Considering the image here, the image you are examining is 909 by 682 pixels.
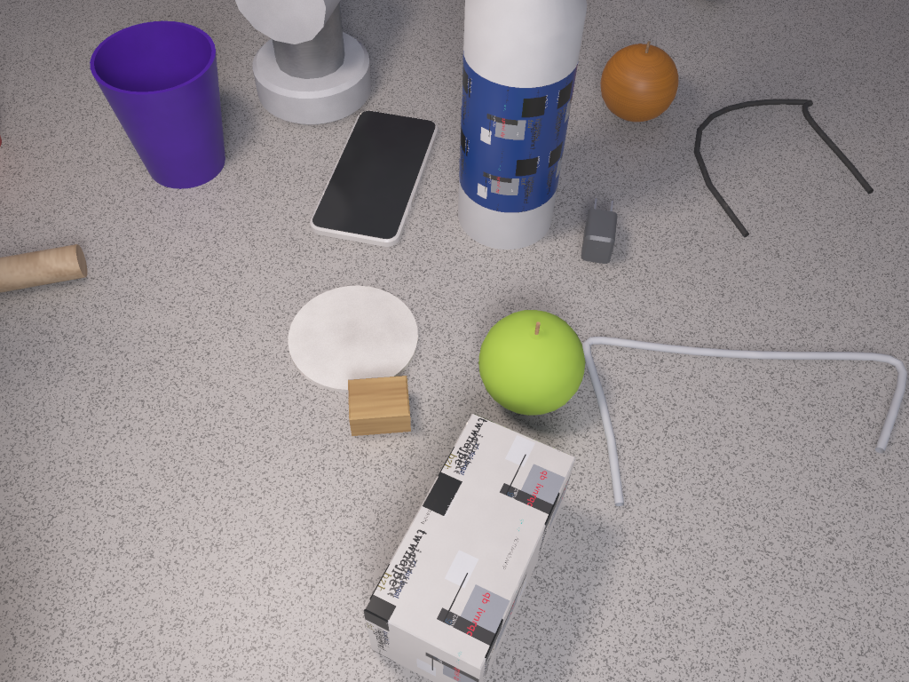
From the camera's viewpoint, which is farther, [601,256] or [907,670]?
[601,256]

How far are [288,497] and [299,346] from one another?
0.113 meters

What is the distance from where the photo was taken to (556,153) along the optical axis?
577 mm

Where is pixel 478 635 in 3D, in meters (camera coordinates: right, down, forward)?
(0.011, 0.142, 0.395)

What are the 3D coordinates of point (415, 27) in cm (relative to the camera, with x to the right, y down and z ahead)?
(-3.8, -31.1, 81.1)

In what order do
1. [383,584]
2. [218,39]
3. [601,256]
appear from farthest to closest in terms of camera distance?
1. [218,39]
2. [601,256]
3. [383,584]

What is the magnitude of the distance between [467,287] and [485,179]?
0.266 ft

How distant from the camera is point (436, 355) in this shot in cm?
57.7

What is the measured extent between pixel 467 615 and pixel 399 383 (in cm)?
17.7

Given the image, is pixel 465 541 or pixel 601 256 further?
pixel 601 256

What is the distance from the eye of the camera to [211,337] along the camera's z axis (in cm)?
58.2

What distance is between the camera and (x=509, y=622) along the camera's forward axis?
46.2 cm

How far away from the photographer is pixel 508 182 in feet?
1.908

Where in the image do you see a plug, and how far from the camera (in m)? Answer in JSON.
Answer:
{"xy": [599, 235], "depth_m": 0.610}

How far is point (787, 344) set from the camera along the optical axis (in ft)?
1.932

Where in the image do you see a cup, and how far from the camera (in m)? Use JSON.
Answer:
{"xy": [170, 115], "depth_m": 0.601}

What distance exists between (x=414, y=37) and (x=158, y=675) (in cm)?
60.8

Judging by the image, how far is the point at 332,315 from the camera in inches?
23.25

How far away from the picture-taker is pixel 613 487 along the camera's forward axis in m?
0.514
